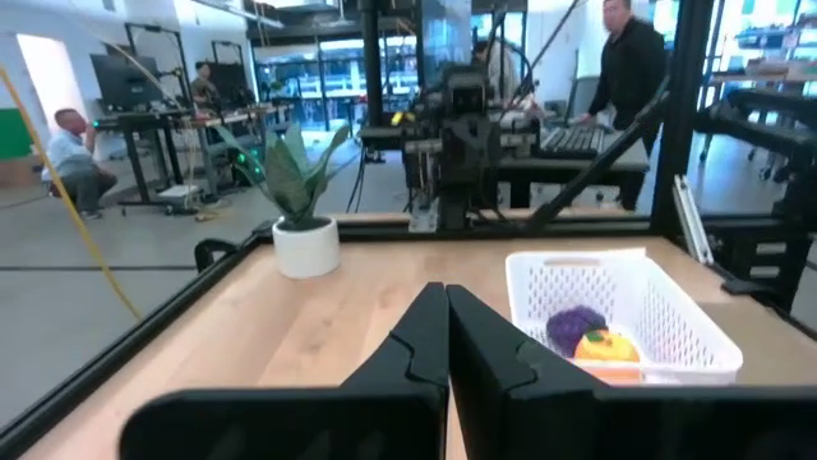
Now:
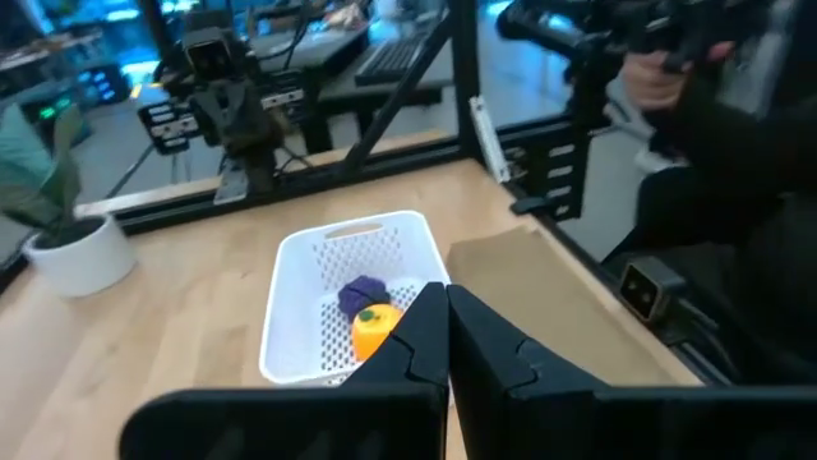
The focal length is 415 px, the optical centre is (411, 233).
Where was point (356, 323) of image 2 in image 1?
[583, 343]
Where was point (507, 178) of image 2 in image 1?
[710, 260]
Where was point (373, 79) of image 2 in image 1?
[556, 155]
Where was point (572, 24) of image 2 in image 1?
[795, 122]
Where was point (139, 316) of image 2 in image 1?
[347, 303]
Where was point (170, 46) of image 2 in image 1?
[380, 107]
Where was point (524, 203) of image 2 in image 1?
[738, 285]
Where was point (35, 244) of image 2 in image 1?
[279, 226]
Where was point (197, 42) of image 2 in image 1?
[463, 83]
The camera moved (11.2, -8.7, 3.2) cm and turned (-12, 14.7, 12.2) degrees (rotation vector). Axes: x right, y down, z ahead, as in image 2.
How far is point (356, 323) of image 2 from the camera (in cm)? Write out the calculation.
Match in image 1: (583, 343)
Lens distortion: small
Corrected for the turn = (583, 343) rotated by (12, -14.7, -12.2) degrees = (474, 225)
Parallax in x = 474 − 356 = 118 px
Pixels from centre = 474 − 411 = 63 px
Depth = (focal length × move right − pixels from centre × move ahead) ÷ parallax = (415 × 11.2 − 63 × 3.2) ÷ 118 = (4648 − 201.6) ÷ 118 = 4446.4 ÷ 118 = 37.7 cm
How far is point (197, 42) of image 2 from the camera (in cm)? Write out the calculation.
Match in image 1: (463, 83)
Lens distortion: small
Corrected for the turn = (463, 83) rotated by (12, -14.7, -12.2) degrees = (309, -24)
Parallax in x = 309 − 197 = 112 px
Pixels from centre = 309 − 411 = -102 px
Depth = (focal length × move right − pixels from centre × move ahead) ÷ parallax = (415 × 11.2 − (-102) × 3.2) ÷ 112 = (4648 − (-326.4)) ÷ 112 = 4974.4 ÷ 112 = 44.4 cm
